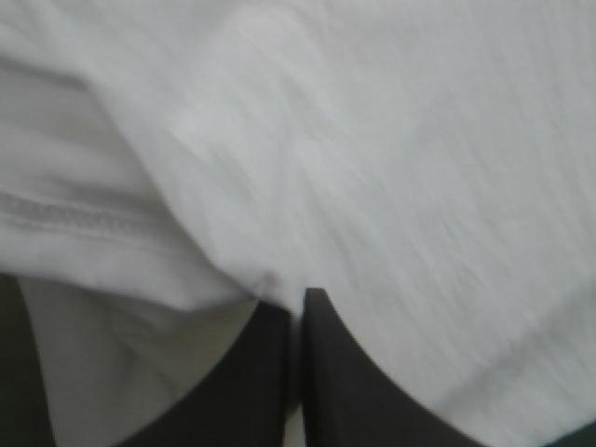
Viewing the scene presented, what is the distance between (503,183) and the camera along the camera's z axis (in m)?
0.167

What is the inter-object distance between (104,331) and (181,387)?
31 millimetres

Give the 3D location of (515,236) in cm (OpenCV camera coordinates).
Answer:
(8.1, 1.3, 17.0)

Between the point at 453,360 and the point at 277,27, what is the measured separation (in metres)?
0.133

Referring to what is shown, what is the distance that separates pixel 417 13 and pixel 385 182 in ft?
0.188

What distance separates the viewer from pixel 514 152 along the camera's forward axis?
16.7cm

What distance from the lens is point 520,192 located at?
169 millimetres

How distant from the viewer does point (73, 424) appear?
0.153m

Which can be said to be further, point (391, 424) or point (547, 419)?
point (547, 419)

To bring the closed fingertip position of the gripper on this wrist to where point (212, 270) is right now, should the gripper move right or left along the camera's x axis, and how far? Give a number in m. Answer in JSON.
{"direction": "left", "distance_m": 0.027}

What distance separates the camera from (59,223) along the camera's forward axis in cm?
14.0

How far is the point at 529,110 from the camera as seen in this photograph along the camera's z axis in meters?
0.166

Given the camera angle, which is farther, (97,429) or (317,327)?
(97,429)

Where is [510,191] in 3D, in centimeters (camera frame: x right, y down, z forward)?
(7.8, -0.3, 16.8)

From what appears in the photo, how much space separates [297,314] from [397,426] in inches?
1.96

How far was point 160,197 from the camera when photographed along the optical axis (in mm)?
140

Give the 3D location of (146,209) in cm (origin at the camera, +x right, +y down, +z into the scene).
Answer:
(-4.5, 0.3, 14.1)

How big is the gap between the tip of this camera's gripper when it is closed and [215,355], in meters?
0.040

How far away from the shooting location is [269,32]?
0.146 m

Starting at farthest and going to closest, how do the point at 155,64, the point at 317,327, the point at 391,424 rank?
1. the point at 155,64
2. the point at 317,327
3. the point at 391,424

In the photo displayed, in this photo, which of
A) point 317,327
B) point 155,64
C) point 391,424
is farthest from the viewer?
point 155,64

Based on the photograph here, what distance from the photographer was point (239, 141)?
0.147 m

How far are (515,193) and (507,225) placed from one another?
0.040 ft

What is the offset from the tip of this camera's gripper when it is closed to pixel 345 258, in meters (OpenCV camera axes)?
(0.016, -0.011, 0.039)

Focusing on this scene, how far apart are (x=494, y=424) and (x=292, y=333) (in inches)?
4.52

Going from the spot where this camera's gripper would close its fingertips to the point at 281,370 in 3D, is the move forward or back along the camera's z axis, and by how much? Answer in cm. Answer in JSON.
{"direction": "back", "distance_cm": 3.7}

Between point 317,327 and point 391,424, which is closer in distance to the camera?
point 391,424
